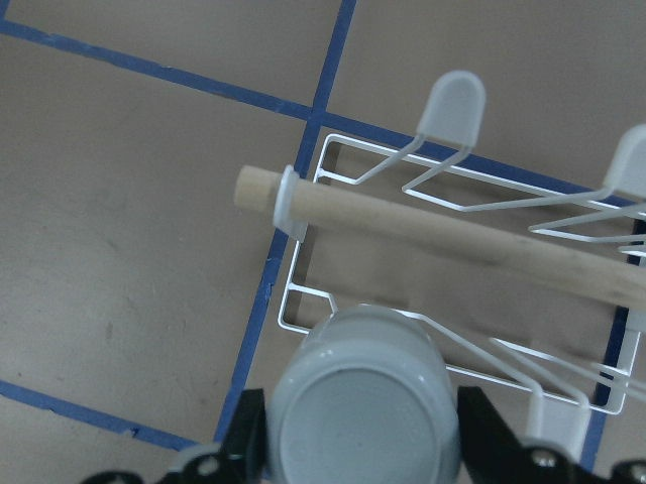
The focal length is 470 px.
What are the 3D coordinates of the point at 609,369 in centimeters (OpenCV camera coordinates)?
(18.5, 8.3, 30.5)

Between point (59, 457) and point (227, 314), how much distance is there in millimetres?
148

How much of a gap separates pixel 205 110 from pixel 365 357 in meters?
0.24

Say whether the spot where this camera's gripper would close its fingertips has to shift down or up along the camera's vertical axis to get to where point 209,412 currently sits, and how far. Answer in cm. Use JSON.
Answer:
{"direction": "down", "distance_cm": 5.6}

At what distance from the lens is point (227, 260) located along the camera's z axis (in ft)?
1.04

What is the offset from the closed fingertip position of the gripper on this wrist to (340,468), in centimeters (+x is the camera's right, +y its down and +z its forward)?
(-0.7, 1.1, -1.8)

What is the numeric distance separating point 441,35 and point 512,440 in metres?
0.28

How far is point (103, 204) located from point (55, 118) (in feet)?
0.23

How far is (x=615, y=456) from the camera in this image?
1.006 ft

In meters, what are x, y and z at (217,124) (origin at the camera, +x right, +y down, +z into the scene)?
(-0.073, -0.080, 0.321)

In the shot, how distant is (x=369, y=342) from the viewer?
5.65 inches

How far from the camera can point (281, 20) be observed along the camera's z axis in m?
0.32

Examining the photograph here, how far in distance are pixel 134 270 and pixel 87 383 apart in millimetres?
82

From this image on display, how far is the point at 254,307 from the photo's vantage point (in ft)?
1.03

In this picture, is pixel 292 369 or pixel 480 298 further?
pixel 480 298

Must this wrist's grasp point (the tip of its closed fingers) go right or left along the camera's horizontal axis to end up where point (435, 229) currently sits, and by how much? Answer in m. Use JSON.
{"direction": "right", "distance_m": 0.022}

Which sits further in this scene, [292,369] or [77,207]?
[77,207]

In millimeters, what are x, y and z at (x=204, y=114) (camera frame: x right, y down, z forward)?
(-83, -87, 321)

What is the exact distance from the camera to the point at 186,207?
0.32 m

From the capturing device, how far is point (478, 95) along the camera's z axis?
16.0cm

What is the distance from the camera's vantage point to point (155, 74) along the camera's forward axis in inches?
12.69

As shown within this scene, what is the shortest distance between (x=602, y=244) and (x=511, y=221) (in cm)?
6.3

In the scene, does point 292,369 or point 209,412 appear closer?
point 292,369

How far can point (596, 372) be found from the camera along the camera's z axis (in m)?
0.31

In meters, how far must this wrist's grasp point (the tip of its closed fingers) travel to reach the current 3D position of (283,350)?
0.16
